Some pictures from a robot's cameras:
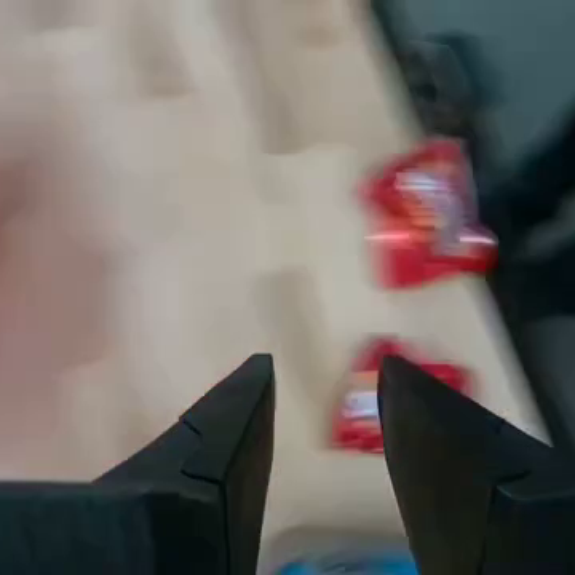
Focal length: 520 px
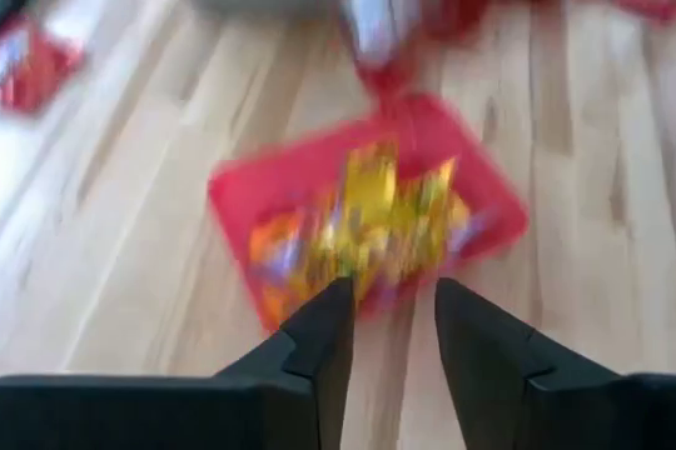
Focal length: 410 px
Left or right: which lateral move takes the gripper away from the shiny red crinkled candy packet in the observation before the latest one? Left.
